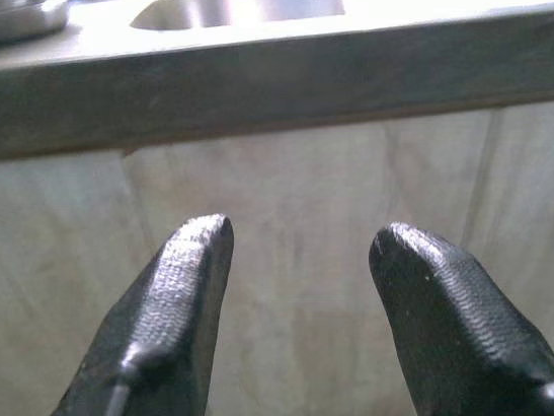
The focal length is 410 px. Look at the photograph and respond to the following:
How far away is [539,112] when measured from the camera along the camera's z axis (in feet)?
1.345

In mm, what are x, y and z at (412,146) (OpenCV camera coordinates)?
(139, -63, 424)

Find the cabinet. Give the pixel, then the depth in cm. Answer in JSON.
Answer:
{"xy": [301, 206], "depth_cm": 46.2}

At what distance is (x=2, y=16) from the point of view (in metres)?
0.391

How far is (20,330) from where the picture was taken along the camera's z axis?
0.564 m

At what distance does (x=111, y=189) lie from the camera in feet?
1.422

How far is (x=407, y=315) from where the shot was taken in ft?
0.276

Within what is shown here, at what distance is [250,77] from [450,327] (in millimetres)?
322

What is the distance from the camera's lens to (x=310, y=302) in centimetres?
56.2

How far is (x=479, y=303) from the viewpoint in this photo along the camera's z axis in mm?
65

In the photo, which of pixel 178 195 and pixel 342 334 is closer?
pixel 178 195

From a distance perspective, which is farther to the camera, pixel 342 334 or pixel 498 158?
pixel 342 334

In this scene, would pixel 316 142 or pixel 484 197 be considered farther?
pixel 484 197

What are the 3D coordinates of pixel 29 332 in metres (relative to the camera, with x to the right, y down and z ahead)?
(-0.341, 0.171, 0.568)

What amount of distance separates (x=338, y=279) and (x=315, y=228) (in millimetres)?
94

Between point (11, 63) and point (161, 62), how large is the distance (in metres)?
0.128

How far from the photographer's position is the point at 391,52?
0.350 metres

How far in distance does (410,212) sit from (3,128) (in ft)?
1.390
